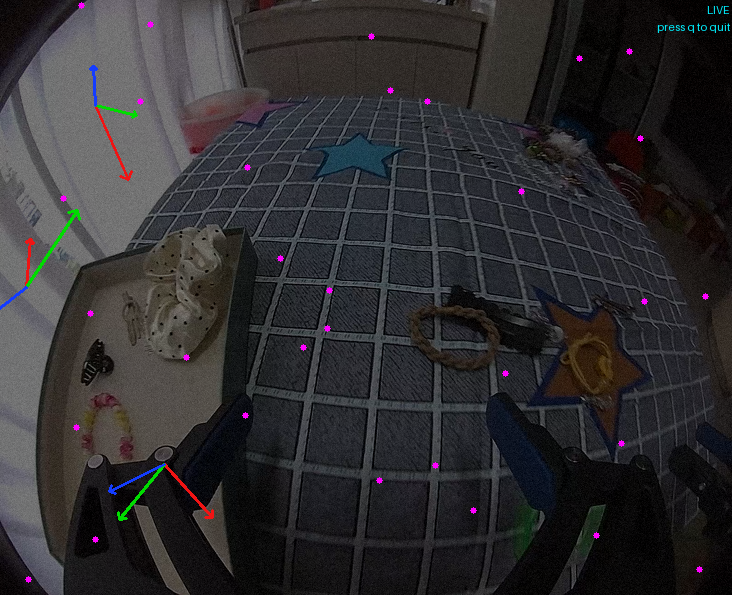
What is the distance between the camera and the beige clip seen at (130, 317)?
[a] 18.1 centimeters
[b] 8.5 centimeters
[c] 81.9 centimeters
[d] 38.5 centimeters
[a] 18.1 centimeters
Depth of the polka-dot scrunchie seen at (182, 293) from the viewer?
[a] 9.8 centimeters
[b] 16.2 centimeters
[b] 16.2 centimeters
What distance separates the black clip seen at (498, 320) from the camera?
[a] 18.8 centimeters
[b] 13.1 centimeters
[a] 18.8 centimeters
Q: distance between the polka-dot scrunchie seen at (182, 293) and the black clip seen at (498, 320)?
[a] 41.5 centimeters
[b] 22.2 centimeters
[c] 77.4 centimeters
[b] 22.2 centimeters
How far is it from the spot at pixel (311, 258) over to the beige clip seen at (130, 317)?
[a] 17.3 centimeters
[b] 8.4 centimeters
[a] 17.3 centimeters
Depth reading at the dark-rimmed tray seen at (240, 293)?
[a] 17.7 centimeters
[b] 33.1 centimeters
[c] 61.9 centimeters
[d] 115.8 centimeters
[a] 17.7 centimeters
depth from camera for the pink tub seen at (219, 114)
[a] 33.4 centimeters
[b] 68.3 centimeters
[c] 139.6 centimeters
[b] 68.3 centimeters
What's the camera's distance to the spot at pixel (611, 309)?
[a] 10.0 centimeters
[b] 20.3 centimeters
[b] 20.3 centimeters
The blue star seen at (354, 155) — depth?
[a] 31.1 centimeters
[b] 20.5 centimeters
[a] 31.1 centimeters
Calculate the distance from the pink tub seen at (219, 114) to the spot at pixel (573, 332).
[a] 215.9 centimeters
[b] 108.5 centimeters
[b] 108.5 centimeters
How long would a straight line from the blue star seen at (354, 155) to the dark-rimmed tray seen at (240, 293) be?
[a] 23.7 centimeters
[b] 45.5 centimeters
[a] 23.7 centimeters
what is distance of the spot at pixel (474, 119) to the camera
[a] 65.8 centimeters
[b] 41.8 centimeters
[b] 41.8 centimeters
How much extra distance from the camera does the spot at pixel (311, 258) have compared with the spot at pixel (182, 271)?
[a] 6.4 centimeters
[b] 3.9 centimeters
[a] 6.4 centimeters
